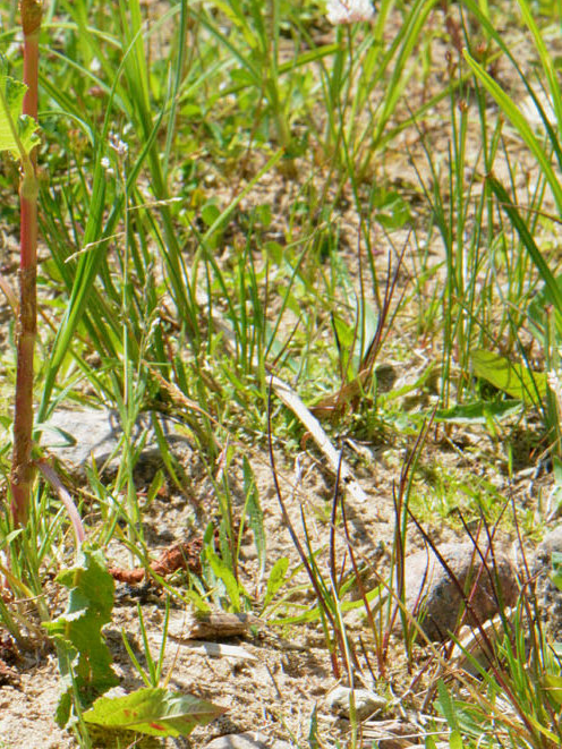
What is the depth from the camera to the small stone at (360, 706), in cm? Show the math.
Edge pixels: (327, 696), (387, 704)
True size parallel to the image plane ≈ 2.1 cm
Size in the image = √((387 − 327)² + (704 − 696)²) = 61 px
Focal length ≈ 5980 px
Distance from the camera = focal length × true size / size in the image = 5980 × 2.1 / 61 = 205.9 cm
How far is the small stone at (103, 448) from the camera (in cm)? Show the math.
Edge pixels: (40, 444), (191, 442)
True size parallel to the image plane ≈ 5.6 cm
Size in the image = √((191 − 40)² + (444 − 442)²) = 151 px
Distance from the camera = focal length × true size / size in the image = 5980 × 5.6 / 151 = 221.8 cm
